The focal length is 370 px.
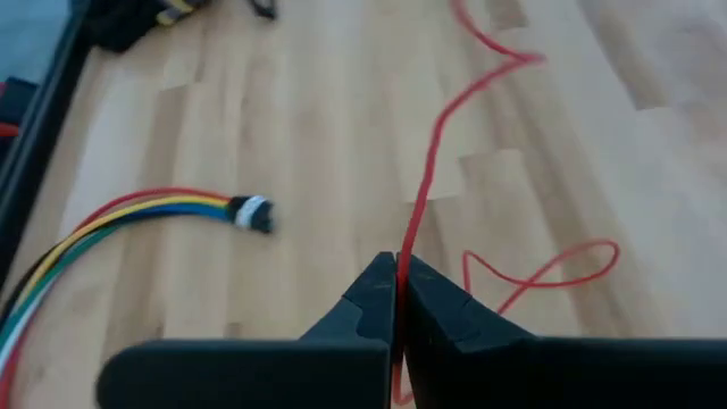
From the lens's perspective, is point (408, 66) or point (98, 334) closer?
point (98, 334)

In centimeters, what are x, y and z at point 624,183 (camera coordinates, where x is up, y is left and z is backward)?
(1.6, -17.5, -24.7)

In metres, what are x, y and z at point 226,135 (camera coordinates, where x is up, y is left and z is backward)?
(0.063, 0.122, -0.323)

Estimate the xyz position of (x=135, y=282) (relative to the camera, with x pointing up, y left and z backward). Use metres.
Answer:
(-0.055, 0.170, -0.270)

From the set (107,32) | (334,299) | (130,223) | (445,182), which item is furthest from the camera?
(107,32)

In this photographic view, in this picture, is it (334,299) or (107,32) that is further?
(107,32)

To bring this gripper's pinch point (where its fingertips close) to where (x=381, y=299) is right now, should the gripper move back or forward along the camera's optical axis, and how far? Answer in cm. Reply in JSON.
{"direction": "back", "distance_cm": 3.6}

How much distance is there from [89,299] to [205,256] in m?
0.091

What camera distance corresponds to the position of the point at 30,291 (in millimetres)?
271

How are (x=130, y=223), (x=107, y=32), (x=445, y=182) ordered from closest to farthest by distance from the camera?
(x=445, y=182)
(x=130, y=223)
(x=107, y=32)

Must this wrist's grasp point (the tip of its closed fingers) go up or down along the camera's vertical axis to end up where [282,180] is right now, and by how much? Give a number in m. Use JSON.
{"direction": "up", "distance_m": 0.041}

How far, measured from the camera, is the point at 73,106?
0.375m

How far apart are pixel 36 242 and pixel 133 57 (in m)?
0.215

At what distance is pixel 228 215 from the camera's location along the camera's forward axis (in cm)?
27.2

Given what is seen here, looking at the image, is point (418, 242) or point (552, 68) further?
point (552, 68)

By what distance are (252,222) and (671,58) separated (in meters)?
0.348

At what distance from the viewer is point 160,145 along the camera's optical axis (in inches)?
12.96

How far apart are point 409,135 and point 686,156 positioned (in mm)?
191

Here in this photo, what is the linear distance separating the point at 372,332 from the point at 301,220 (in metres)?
0.216

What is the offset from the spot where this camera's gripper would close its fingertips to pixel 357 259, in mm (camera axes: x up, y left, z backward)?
(-16, 16, -142)

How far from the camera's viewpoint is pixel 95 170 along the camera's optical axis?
328 millimetres

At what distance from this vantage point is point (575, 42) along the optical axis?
1.016 feet

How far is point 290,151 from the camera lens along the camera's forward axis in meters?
0.304

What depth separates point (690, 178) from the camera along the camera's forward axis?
241 mm

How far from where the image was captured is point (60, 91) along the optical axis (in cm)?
37.4

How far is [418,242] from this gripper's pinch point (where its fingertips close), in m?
0.144

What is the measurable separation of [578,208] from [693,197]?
2.80 inches
